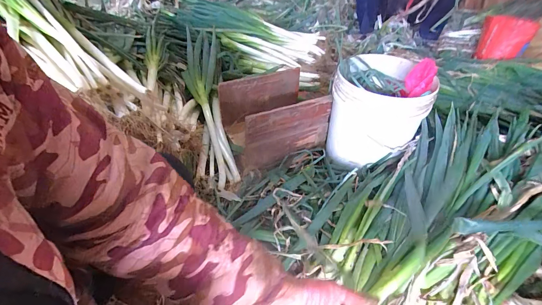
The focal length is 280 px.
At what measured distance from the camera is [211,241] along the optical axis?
36.3cm

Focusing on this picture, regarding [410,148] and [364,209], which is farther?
[410,148]

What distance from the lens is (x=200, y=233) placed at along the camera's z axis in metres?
0.358

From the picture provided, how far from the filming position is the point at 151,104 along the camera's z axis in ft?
2.604

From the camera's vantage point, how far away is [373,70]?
97.6 cm

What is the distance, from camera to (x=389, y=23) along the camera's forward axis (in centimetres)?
181.6

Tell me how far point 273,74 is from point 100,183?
848 mm

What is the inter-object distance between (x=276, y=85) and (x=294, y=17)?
143.0cm

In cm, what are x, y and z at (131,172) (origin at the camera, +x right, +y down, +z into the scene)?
(-14.8, 2.2, 29.9)

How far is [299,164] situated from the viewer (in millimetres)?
1032

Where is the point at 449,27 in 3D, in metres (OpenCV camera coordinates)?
(1.425, -1.003, 2.267)

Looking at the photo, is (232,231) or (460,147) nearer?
(232,231)

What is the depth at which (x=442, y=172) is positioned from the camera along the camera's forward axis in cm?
77.4

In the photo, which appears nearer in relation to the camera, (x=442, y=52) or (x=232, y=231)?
(x=232, y=231)

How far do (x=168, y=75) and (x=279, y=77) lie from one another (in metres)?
0.418

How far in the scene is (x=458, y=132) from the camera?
32.19 inches

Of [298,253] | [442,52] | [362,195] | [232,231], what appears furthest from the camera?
[442,52]

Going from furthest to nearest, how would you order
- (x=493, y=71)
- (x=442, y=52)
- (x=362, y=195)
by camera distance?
(x=442, y=52)
(x=493, y=71)
(x=362, y=195)

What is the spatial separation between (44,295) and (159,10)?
223.5 cm

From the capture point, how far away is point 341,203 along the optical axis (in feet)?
2.734

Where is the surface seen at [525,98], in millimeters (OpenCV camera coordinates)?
(1076, -228, 1200)

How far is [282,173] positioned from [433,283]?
50.7cm

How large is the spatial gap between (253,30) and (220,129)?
737 mm
